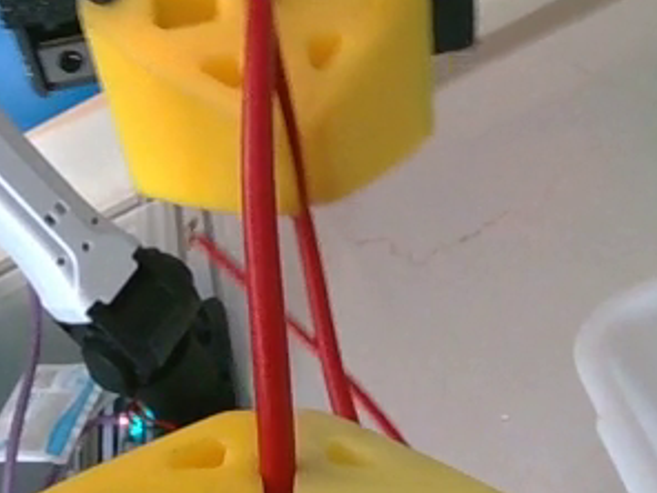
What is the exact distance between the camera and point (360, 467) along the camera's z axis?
3.24 inches

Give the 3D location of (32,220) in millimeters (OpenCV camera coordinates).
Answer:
(-180, -15, 521)

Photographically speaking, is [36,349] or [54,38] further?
[36,349]

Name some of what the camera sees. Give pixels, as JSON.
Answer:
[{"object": "red wire", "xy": [265, 256]}]

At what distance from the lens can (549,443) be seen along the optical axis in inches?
21.17

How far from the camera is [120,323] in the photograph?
0.563 m

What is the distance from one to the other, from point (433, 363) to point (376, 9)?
0.511 metres

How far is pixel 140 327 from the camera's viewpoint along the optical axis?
57.3cm

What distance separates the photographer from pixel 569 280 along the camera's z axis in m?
0.612

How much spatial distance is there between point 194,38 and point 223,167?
0.059 feet

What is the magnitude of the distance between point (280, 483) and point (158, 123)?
0.059 m

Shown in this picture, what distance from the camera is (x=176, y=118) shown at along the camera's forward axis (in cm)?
11.6

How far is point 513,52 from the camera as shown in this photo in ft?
2.684

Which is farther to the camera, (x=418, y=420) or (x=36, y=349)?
(x=36, y=349)

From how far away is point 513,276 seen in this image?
634mm

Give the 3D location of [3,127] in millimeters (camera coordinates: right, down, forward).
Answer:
(-195, -71, 507)

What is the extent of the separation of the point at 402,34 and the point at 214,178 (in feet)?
0.108

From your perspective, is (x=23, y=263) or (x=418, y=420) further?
(x=418, y=420)
